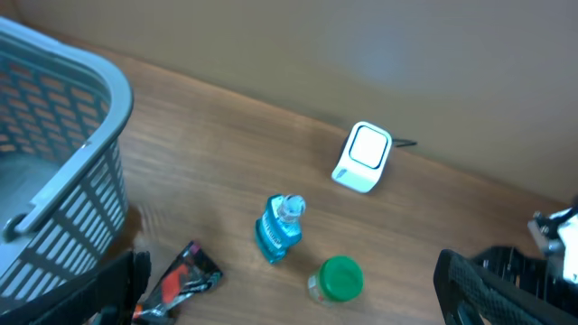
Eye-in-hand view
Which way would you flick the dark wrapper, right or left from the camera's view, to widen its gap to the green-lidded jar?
Left.

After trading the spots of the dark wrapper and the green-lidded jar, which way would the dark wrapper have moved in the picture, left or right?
Right.

